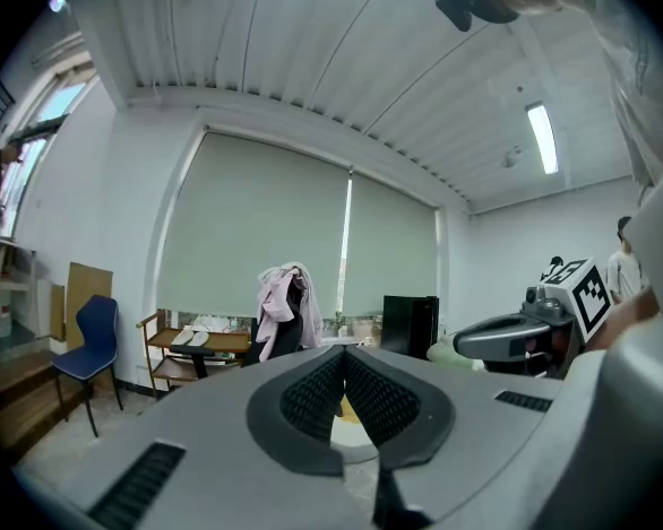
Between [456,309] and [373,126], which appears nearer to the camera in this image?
[373,126]

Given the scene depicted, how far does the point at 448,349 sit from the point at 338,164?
2.38 meters

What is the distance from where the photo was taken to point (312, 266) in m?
1.75

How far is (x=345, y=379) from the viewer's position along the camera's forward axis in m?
0.10

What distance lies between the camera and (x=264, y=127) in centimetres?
148.7

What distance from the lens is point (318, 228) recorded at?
1813mm

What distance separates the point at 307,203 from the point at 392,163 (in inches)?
52.08

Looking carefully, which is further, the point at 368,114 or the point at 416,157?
the point at 416,157

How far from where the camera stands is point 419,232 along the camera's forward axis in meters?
2.48

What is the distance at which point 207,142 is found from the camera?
4.521ft

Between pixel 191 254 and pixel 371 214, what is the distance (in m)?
2.03

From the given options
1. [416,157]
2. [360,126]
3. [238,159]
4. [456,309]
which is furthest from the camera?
[456,309]

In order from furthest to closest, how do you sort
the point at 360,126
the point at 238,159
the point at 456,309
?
the point at 456,309
the point at 360,126
the point at 238,159

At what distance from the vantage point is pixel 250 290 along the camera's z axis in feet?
4.92

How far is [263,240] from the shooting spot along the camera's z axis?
1580mm

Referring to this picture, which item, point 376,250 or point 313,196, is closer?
point 313,196

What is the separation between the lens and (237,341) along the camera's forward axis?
1.09m

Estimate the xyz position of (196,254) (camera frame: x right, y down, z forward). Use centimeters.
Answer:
(-121.5, -8.5, 132.6)

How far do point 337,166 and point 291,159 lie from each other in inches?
23.17

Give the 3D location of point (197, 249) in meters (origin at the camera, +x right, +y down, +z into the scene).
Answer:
(-1.211, -0.136, 1.334)

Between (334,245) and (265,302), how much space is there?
51.06 inches

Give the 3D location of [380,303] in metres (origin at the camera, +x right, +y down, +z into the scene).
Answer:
(0.612, 0.486, 2.054)

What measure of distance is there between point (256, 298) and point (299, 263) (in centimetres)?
104.1
